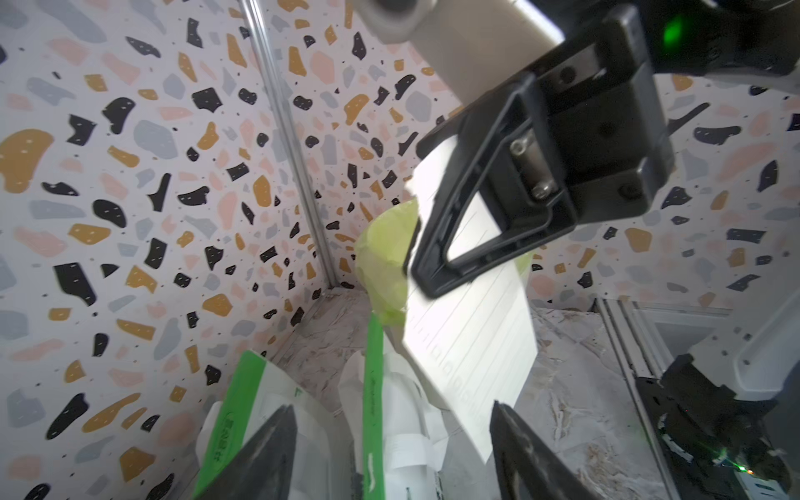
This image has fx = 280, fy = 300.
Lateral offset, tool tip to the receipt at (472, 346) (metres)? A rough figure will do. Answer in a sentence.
Centering the tool tip on the receipt at (472, 346) calls for a sideways translation of 0.04 m right.

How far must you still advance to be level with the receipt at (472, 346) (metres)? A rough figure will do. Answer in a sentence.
Measured along the approach axis, the fingertips are short of the receipt at (472, 346) by 0.04 m.

